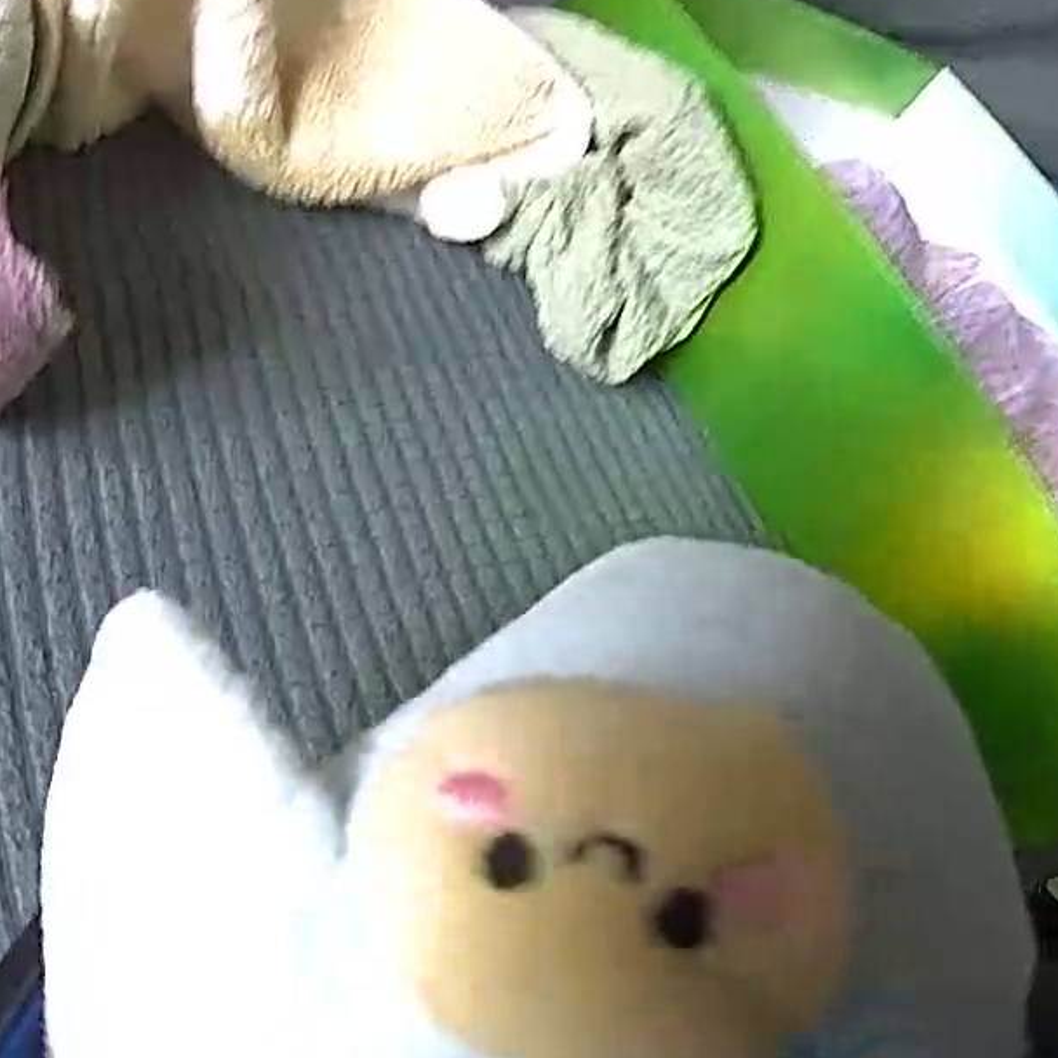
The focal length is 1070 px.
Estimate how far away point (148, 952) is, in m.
0.082
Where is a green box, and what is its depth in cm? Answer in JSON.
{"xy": [910, 439], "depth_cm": 23.0}
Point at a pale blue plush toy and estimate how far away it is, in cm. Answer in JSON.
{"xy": [528, 944], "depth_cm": 6.6}
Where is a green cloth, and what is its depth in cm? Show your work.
Location: (632, 230)
Opposite edges: (526, 185), (762, 232)
Size in pixels = √((762 - 526)² + (232 - 185)²) = 241 px
True size ≈ 5.9 cm
Distance = focal length × true size / size in pixels = 1070 × 5.9 / 241 = 26.2 cm
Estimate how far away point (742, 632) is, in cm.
8.3
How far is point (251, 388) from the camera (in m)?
0.223
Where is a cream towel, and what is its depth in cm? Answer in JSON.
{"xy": [249, 21], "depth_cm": 21.7}
